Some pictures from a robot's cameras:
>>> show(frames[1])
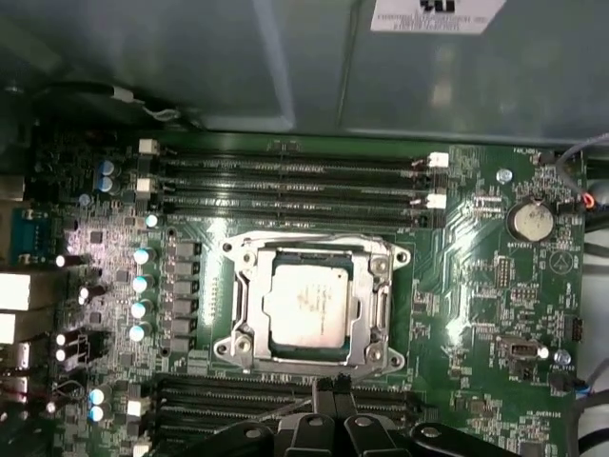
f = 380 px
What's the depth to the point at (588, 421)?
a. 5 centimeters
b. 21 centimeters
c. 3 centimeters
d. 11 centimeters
b
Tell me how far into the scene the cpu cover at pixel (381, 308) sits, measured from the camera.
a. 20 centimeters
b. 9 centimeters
a
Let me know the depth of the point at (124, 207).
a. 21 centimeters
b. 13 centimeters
a
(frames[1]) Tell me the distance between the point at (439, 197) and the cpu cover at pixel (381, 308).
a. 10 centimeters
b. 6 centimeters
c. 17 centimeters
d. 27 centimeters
b
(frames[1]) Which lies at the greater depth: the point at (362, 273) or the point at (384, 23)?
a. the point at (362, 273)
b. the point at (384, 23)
a
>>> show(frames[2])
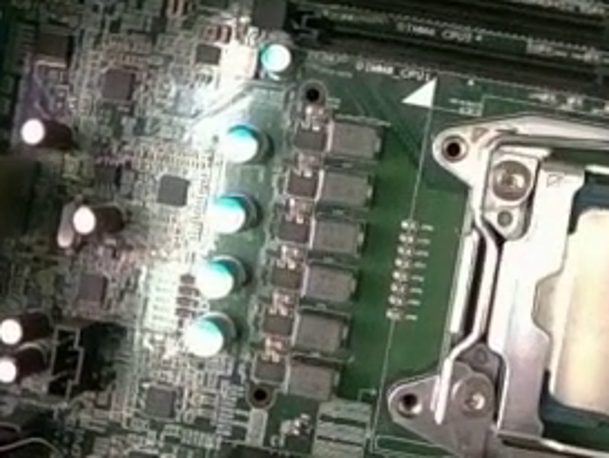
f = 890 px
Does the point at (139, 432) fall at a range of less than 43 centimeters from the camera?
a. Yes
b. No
a
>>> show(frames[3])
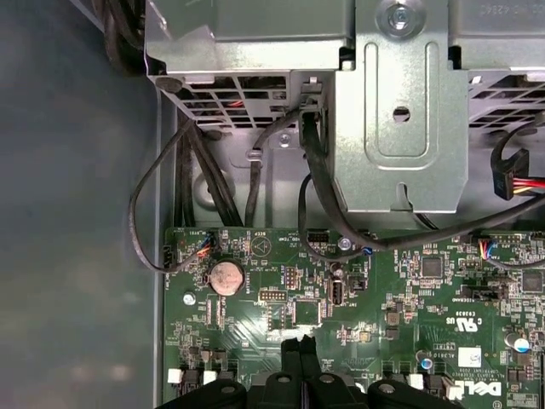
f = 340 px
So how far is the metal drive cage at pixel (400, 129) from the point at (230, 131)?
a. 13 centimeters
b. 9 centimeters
a
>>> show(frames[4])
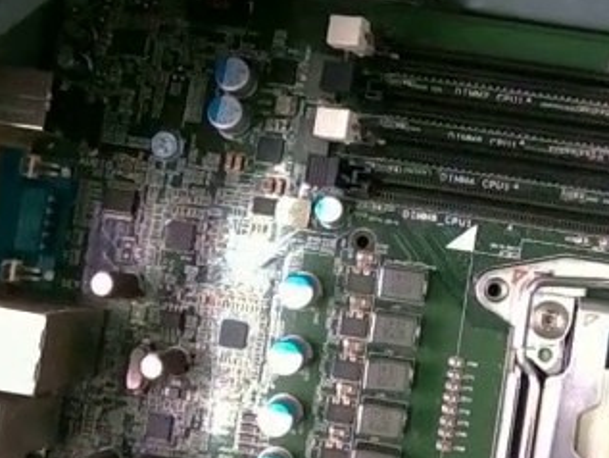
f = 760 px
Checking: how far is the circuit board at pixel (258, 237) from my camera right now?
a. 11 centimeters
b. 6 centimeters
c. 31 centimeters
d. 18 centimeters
d
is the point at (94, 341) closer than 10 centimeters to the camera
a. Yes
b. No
b
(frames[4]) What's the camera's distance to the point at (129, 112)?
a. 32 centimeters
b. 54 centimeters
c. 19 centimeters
c
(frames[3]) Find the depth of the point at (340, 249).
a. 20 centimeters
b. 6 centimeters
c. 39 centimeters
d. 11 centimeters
a
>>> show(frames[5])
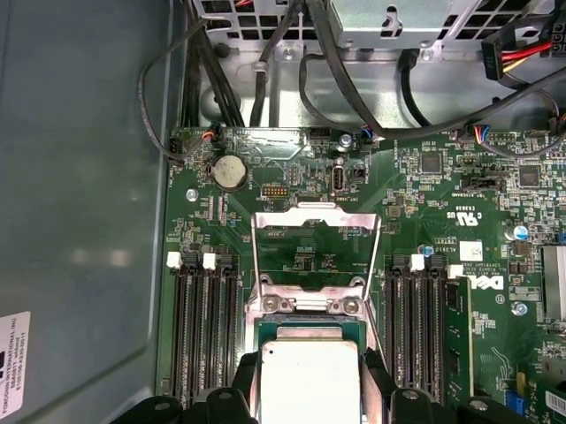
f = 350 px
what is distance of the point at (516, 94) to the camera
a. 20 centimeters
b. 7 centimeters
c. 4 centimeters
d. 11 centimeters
a
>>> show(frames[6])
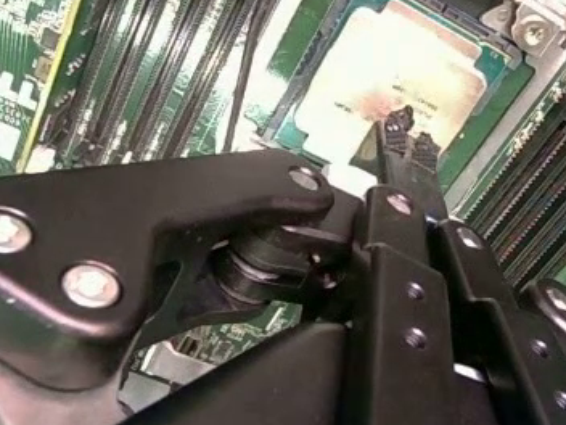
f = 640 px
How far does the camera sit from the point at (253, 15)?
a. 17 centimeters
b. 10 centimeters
a
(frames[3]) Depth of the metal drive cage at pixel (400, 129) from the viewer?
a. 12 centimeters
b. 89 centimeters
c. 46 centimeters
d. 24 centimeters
a
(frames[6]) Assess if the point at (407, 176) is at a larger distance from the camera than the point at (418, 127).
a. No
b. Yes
a
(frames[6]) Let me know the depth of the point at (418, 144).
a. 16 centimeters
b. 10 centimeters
a
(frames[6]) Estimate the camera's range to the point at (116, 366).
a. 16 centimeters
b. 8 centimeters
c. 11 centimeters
b
